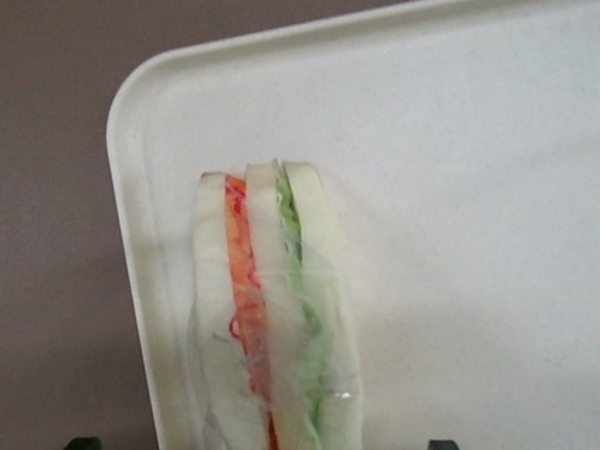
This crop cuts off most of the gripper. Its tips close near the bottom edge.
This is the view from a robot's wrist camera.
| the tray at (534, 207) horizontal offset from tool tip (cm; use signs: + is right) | 10.0 |
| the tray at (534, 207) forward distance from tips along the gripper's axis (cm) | 6.2 |
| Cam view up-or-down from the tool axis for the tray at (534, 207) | up |
